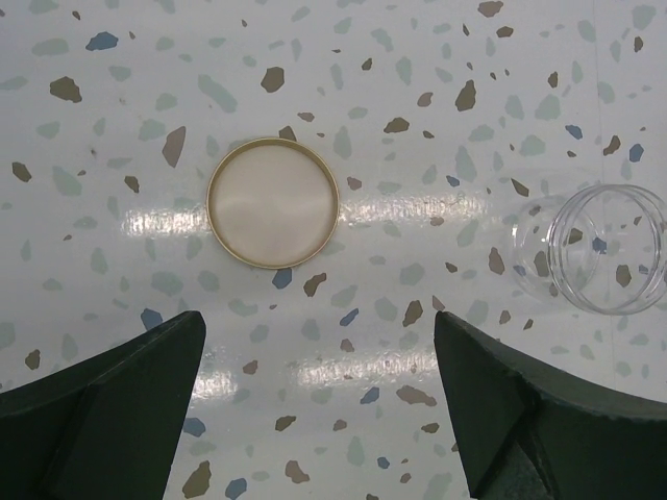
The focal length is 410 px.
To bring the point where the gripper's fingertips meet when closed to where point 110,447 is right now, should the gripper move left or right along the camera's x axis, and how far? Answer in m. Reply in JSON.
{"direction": "left", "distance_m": 0.041}

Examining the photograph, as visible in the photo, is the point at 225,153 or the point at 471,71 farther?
the point at 471,71

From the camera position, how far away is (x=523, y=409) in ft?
0.258

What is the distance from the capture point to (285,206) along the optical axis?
0.275 m

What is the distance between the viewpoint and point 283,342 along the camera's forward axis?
27.6 centimetres

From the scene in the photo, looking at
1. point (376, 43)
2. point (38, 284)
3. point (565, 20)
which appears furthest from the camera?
point (565, 20)

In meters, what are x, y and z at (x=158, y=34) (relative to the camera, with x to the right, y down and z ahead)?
(-0.119, -0.143, 0.264)

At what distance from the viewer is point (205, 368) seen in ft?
0.879

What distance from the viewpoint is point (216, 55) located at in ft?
0.885

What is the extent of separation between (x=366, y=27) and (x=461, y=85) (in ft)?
0.263

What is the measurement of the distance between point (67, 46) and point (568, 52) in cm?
35.6

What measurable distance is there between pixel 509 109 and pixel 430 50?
73 millimetres

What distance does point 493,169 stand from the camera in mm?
301

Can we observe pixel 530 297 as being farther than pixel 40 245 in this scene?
Yes

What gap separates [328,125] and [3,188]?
209 millimetres

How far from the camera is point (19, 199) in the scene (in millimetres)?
251

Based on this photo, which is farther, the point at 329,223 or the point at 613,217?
the point at 613,217

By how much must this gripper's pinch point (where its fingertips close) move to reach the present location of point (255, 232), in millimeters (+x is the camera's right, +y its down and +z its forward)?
(-48, -38, 124)

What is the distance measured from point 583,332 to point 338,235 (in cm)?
20.6

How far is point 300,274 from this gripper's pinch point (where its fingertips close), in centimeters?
13.2

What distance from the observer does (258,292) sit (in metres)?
0.274

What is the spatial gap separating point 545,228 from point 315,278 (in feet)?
0.589

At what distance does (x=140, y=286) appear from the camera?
0.262 meters

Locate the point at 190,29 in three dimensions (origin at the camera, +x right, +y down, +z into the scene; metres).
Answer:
(-0.100, -0.148, 0.267)

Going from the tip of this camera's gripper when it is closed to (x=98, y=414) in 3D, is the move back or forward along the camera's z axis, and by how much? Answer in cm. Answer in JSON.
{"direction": "back", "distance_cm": 6.7}

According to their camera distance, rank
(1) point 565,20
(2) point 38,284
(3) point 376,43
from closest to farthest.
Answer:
(2) point 38,284, (3) point 376,43, (1) point 565,20

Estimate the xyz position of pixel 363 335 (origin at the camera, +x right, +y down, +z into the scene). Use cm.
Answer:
(1.6, 5.8, 28.5)
